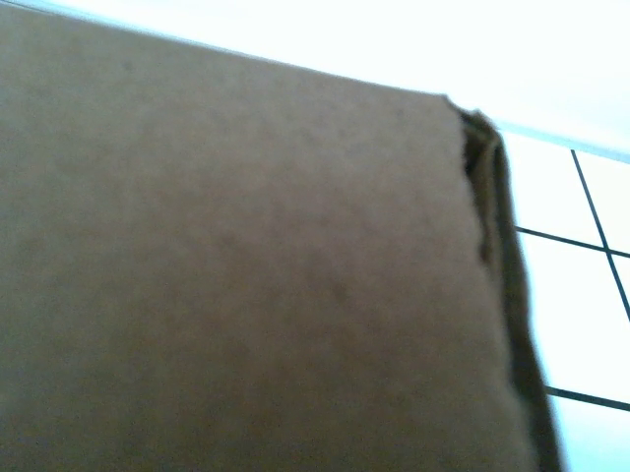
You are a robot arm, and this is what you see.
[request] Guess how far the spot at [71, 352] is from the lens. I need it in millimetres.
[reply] It's roughly 151 mm from the lens.
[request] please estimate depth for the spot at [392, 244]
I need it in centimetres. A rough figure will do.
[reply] 22 cm, roughly.
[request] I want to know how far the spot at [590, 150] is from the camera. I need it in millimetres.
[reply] That's 312 mm.
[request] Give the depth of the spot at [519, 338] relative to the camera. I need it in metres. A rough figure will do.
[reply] Depth: 0.20 m.
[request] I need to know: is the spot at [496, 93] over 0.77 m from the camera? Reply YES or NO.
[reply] NO.
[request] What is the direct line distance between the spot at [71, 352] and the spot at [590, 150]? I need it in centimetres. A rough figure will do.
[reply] Around 38 cm, point to point.
